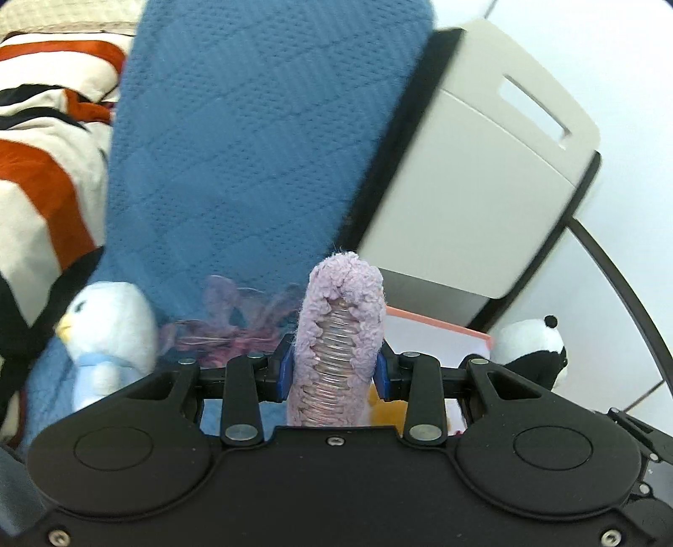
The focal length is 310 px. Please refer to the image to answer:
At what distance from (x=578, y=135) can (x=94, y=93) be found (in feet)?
2.989

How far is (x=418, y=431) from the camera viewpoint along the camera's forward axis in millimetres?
59

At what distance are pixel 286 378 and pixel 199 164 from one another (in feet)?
1.191

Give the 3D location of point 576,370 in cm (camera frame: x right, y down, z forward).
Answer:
(42.4, 19.0, 40.9)

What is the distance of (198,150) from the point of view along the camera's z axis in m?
0.366

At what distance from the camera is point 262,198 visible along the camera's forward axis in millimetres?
409

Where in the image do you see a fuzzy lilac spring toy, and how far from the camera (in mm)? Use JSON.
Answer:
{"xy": [339, 337], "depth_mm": 117}

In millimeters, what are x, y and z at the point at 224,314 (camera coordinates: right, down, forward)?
(-159, 73, 419)

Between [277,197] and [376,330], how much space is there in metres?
0.328

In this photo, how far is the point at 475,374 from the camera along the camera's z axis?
84mm

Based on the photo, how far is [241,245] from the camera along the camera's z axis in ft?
1.447

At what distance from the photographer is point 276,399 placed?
9.6 cm

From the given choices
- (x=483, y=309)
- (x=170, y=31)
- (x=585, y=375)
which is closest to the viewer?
(x=170, y=31)

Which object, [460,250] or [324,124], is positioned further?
[460,250]

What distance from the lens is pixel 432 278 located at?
18.69 inches

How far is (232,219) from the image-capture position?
1.385ft

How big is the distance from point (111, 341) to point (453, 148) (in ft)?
1.503

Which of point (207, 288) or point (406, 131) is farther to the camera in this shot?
point (207, 288)
